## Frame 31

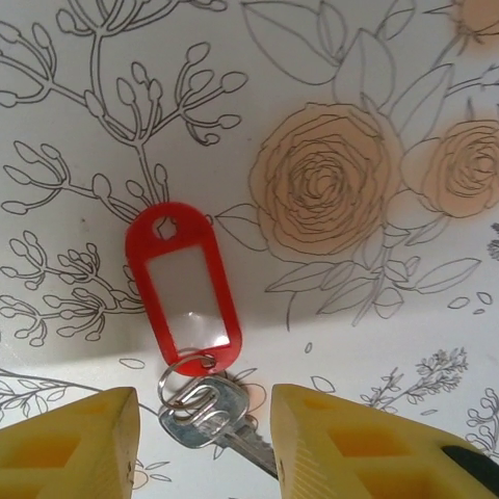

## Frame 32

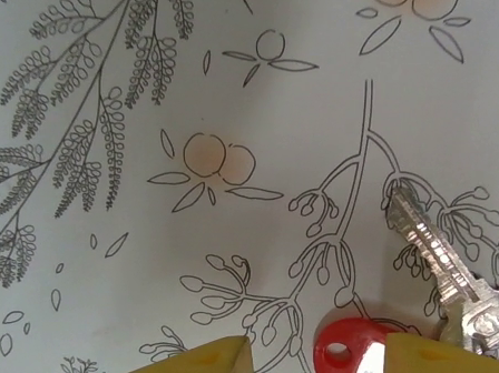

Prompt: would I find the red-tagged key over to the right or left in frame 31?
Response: left

